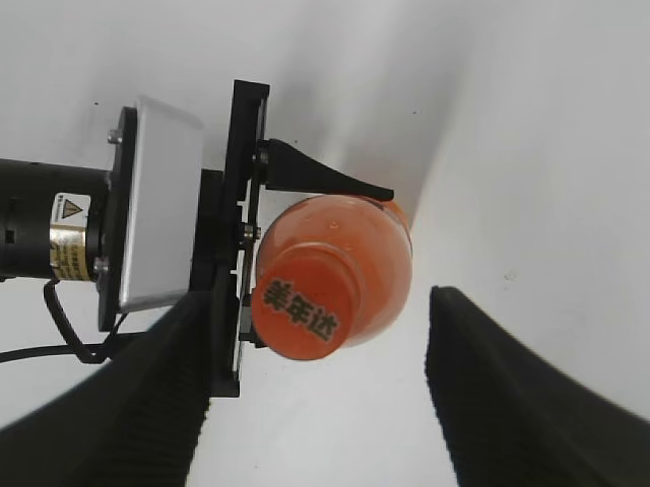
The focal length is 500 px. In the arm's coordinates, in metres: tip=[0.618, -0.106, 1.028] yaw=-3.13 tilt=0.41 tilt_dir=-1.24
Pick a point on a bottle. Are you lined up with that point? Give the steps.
Bottle: pixel (332, 271)
Going straight down, the gripper lands at: (330, 312)
Gap right in the image ≈ 0.000 m
Gap up in the image ≈ 0.011 m
Image right, in the arm's axes = (cos(yaw), sin(yaw)) = (cos(-3.13), sin(-3.13)) = (-1.000, -0.012)
Image up, in the arm's axes = (-sin(yaw), cos(yaw)) = (0.012, -1.000)
Move = gap right · image right + gap up · image up = 0.000 · (-1.000, -0.012) + 0.011 · (0.012, -1.000) = (0.000, -0.011) m
Target = tip + move = (0.618, -0.106) + (0.000, -0.011) = (0.618, -0.117) m
Distance to move = √(0.000² + (-0.011)²) = 0.011 m
Lined up (within 0.02 m)? 0.011 < 0.02, so yes
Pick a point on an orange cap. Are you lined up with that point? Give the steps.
Orange cap: pixel (306, 296)
Going straight down, the gripper lands at: (330, 312)
Gap right in the image ≈ -0.007 m
Gap up in the image ≈ 0.004 m
Image right, in the arm's axes = (cos(yaw), sin(yaw)) = (cos(-3.13), sin(-3.13)) = (-1.000, -0.012)
Image up, in the arm's axes = (-sin(yaw), cos(yaw)) = (0.012, -1.000)
Move = gap right · image right + gap up · image up = -0.007 · (-1.000, -0.012) + 0.004 · (0.012, -1.000) = (0.007, -0.004) m
Target = tip + move = (0.618, -0.106) + (0.007, -0.004) = (0.625, -0.110) m
Distance to move = √(0.007² + (-0.004)²) = 0.008 m
Lined up (within 0.02 m)? 0.008 < 0.02, so yes
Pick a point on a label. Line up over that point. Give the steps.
Label: pixel (68, 222)
Going straight down, the gripper lands at: (330, 312)
Gap right in the image ≈ -0.130 m
Gap up in the image ≈ 0.023 m
Image right, in the arm's axes = (cos(yaw), sin(yaw)) = (cos(-3.13), sin(-3.13)) = (-1.000, -0.012)
Image up, in the arm's axes = (-sin(yaw), cos(yaw)) = (0.012, -1.000)
Move = gap right · image right + gap up · image up = -0.130 · (-1.000, -0.012) + 0.023 · (0.012, -1.000) = (0.130, -0.021) m
Target = tip + move = (0.618, -0.106) + (0.130, -0.021) = (0.748, -0.127) m
Distance to move = √(0.130² + (-0.021)²) = 0.132 m
Lined up already (within 0.02 m)? 0.132 ≥ 0.02, so no
